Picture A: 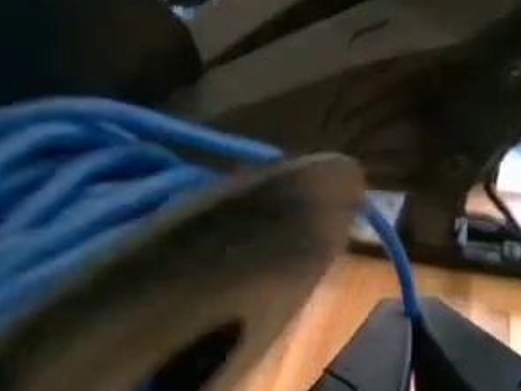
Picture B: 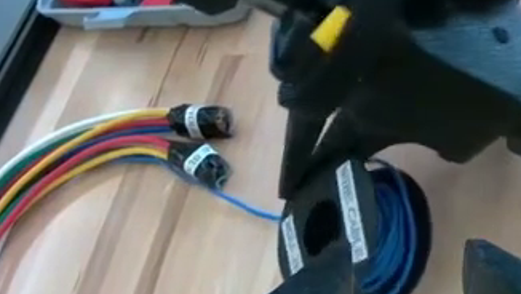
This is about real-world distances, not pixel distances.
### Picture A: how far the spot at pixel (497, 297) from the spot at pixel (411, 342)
437 mm

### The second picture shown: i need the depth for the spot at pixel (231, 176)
320 mm

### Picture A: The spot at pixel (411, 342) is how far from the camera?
83 mm

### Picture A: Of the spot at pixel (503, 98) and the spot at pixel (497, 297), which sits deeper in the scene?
the spot at pixel (497, 297)

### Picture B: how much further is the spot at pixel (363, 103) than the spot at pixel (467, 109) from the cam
25 mm

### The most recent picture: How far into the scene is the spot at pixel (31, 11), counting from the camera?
486 mm

